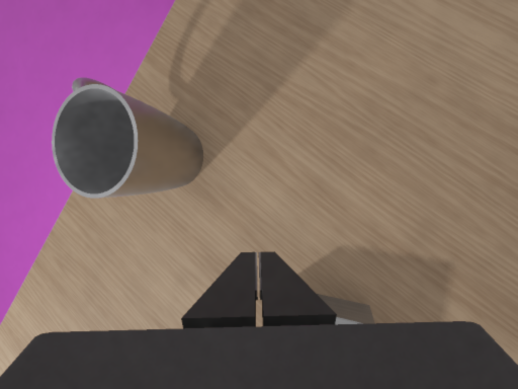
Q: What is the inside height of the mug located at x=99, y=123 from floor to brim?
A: about 10.3 centimetres
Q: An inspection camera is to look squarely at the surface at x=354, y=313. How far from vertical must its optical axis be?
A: about 90°
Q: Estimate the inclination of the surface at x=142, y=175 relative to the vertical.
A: about 1°
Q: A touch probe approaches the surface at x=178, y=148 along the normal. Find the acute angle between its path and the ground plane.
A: about 3°
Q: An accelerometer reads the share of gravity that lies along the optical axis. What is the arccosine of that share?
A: about 17°
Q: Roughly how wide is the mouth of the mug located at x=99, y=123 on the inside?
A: about 8.1 centimetres
